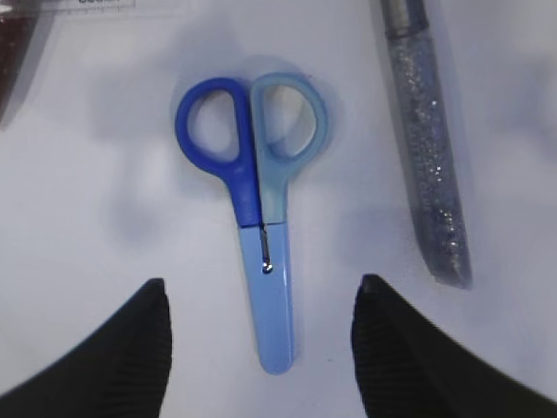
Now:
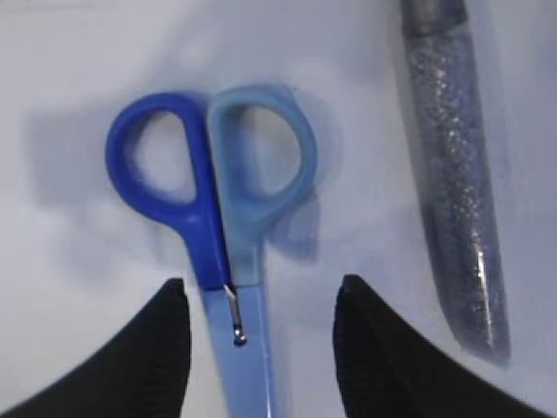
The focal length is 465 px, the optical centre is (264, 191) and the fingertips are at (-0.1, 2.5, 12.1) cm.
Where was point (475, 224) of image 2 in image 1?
[440, 172]
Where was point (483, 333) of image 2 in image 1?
[450, 260]
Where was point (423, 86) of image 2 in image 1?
[400, 72]
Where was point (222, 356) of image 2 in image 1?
[252, 282]
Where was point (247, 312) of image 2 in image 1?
[273, 245]
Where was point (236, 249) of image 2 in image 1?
[267, 194]
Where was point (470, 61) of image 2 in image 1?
[432, 55]
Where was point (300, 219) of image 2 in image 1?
[314, 176]
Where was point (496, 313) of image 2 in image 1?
[460, 243]
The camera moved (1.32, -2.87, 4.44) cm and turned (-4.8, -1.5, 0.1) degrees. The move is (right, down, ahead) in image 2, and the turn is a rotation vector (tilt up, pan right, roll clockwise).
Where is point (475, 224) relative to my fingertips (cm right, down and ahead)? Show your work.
Same point in image 1: (440, 172)
Lens distortion: small
Corrected for the turn = (440, 172) rotated by (4.8, 1.5, -0.1) degrees = (455, 132)
Disparity in y = 132 − 224 = -92 px
Pixels from centre = 132 − 191 = -59 px
Depth = (focal length × move down − pixels from centre × move ahead) / disparity = (465 × (-2.87) − (-59) × 4.44) / (-92) = (-1334.55 − (-261.96)) / (-92) = -1072.59 / (-92) = 11.7 cm
Right of the camera = (x − centre x) × depth / focal length = (475 − 264) × 11.7 / 465 = 5.3 cm
Down from the camera = (y − centre y) × depth / focal length = (224 − 191) × 11.7 / 465 = 0.8 cm
Offset = (right, down, depth) − fingertips = (5.3, 0.8, 11.7) − (-0.1, 2.5, 12.1) = (5.4, -1.7, -0.4) cm
If I closed now, would that point be between the fingertips? no
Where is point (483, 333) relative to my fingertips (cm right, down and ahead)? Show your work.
Same point in image 1: (450, 260)
Lens distortion: small
Corrected for the turn = (450, 260) rotated by (4.8, 1.5, -0.1) degrees = (463, 221)
Disparity in y = 221 − 333 = -112 px
Pixels from centre = 221 − 191 = 30 px
Depth = (focal length × move down − pixels from centre × move ahead) / disparity = (465 × (-2.87) − 30 × 4.44) / (-112) = (-1334.55 − 133.2) / (-112) = -1467.75 / (-112) = 13.1 cm
Right of the camera = (x − centre x) × depth / focal length = (483 − 264) × 13.1 / 465 = 6.2 cm
Down from the camera = (y − centre y) × depth / focal length = (333 − 191) × 13.1 / 465 = 4.0 cm
Offset = (right, down, depth) − fingertips = (6.2, 4.0, 13.1) − (-0.1, 2.5, 12.1) = (6.3, 1.5, 1.0) cm
If I closed now, would that point be between the fingertips? no
